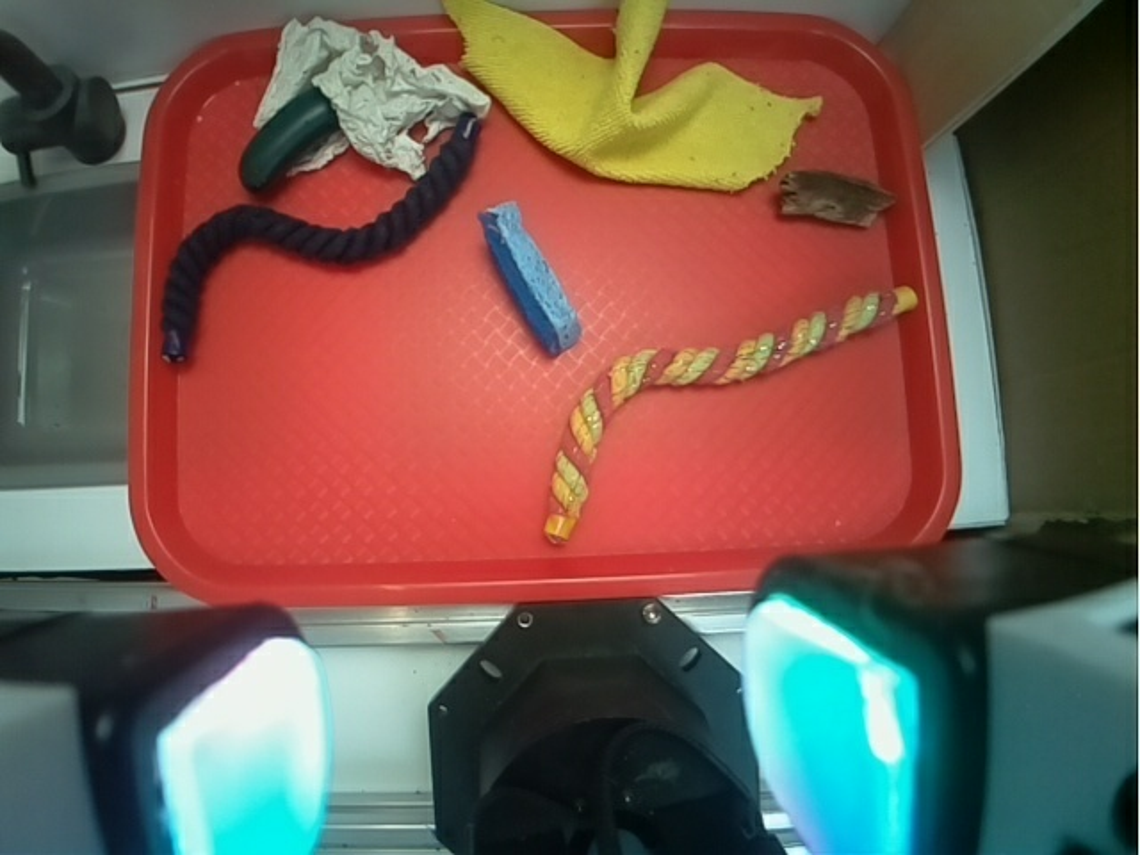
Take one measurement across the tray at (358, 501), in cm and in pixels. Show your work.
Real size ≈ 41.3 cm
Opposite edges: (133, 329), (939, 288)
Apparent size = sqrt((939 - 133)^2 + (329 - 288)^2) = 807 px
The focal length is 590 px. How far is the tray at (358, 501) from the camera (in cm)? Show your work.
Distance from the camera = focal length * real size / apparent size = 590 * 41.3 / 807 = 30.2 cm
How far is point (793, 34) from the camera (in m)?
0.306
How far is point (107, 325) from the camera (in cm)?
30.0
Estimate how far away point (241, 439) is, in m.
0.295
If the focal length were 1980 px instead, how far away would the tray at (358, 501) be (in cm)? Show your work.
Distance from the camera = focal length * real size / apparent size = 1980 * 41.3 / 807 = 101.3 cm
